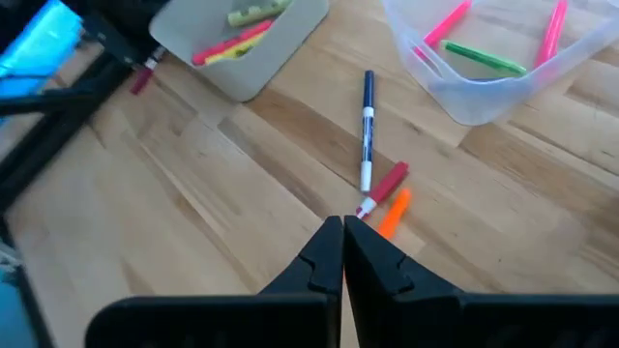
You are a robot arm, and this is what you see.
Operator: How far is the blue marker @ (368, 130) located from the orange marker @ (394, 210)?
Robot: about 8.4 centimetres
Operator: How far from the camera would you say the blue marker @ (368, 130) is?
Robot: about 31.7 centimetres
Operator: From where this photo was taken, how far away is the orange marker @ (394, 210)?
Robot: about 28.7 centimetres
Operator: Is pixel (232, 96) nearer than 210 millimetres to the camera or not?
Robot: no
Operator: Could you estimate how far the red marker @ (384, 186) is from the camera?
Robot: about 29.4 centimetres
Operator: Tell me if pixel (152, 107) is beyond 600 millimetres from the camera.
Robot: no
